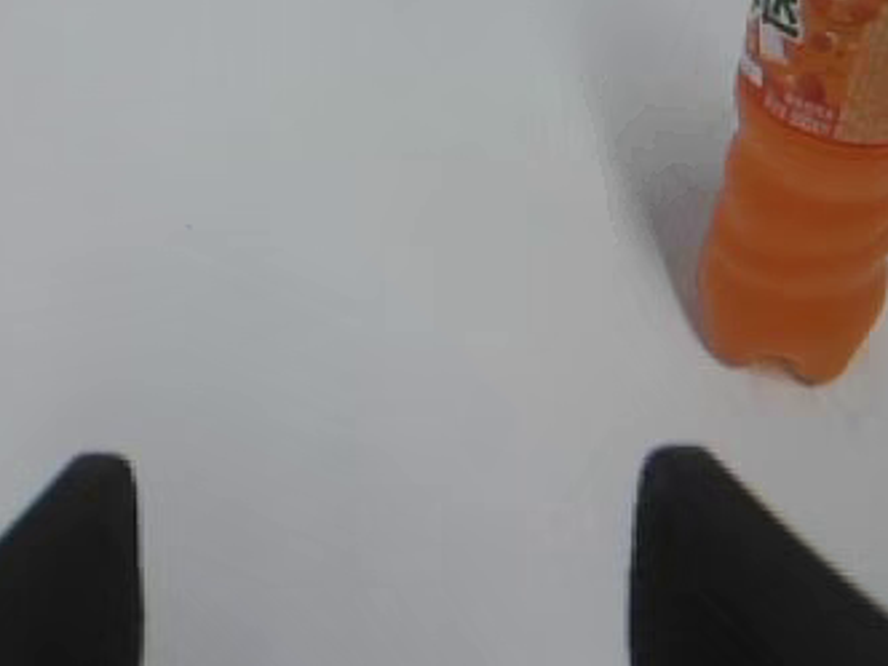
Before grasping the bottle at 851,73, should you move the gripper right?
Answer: yes
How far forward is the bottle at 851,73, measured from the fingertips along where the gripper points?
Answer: ~23.5 centimetres
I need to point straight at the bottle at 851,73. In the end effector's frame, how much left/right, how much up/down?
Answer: right: 12.6 centimetres / down: 2.8 centimetres
